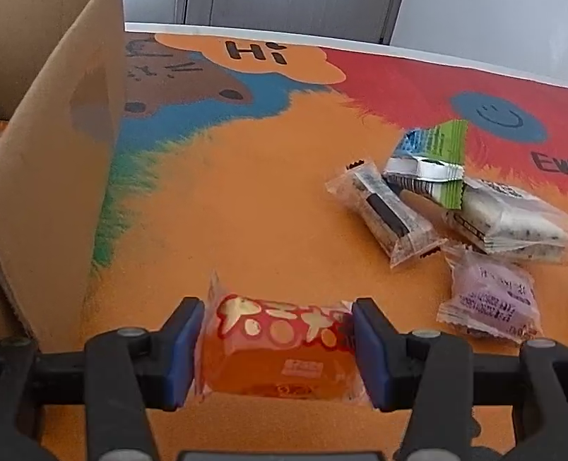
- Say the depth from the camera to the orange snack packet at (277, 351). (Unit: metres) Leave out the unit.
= 0.130
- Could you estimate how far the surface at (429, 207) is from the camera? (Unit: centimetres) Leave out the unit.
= 29.9
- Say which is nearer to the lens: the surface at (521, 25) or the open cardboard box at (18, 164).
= open cardboard box at (18, 164)
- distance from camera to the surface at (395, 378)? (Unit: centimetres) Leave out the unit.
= 10.1
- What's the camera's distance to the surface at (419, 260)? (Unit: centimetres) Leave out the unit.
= 26.0
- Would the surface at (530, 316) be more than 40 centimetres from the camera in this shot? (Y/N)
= N
